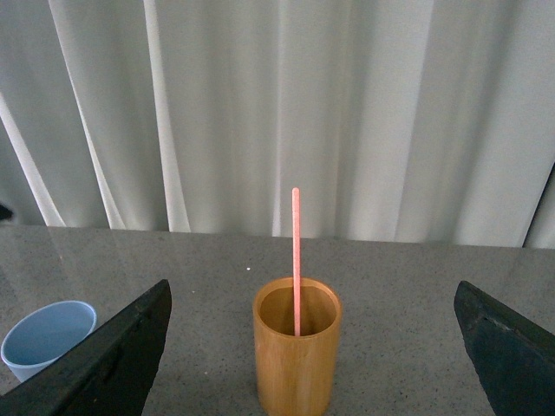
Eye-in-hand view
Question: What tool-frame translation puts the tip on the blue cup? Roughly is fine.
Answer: Left 240 millimetres, down 213 millimetres, forward 170 millimetres

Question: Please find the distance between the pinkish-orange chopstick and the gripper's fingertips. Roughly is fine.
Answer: 243 millimetres

